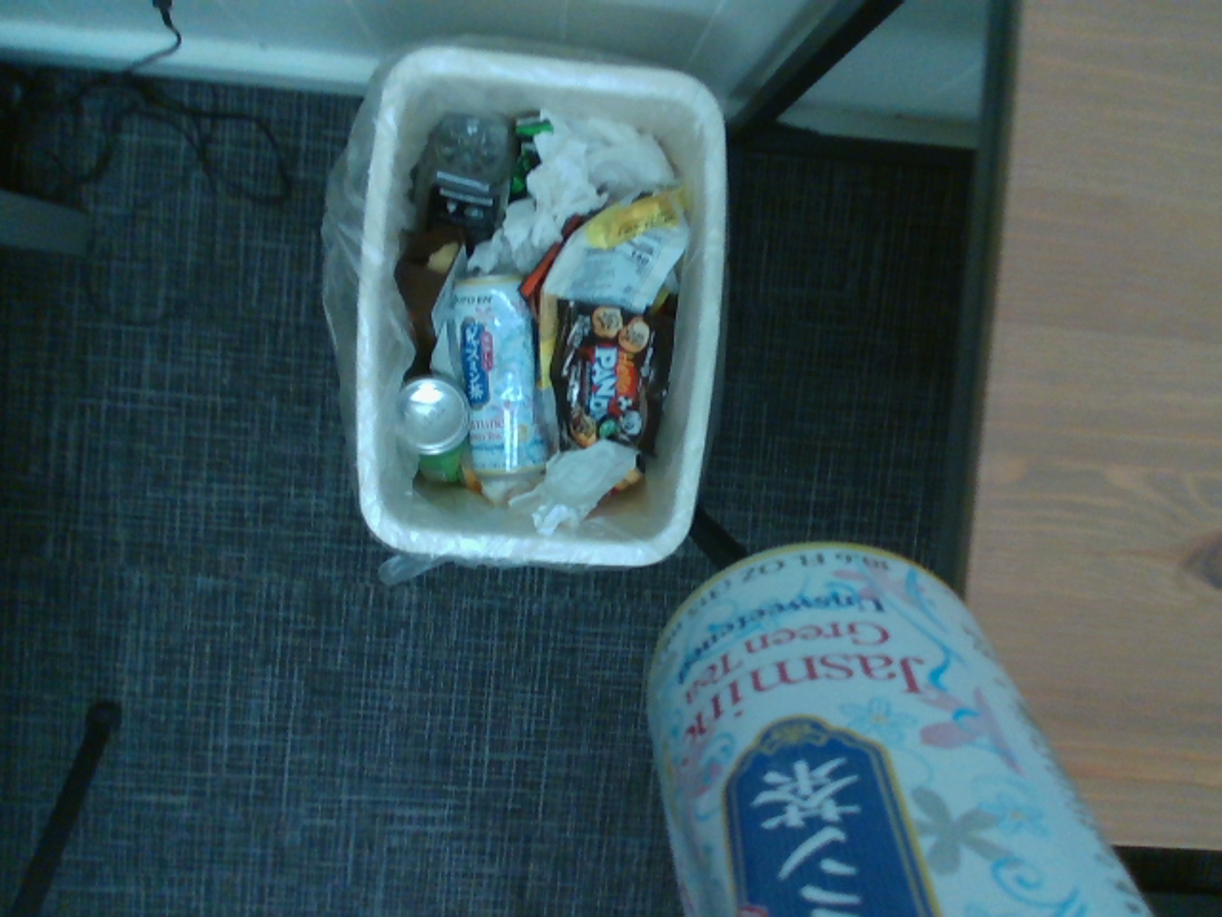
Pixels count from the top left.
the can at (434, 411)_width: 40 millimetres
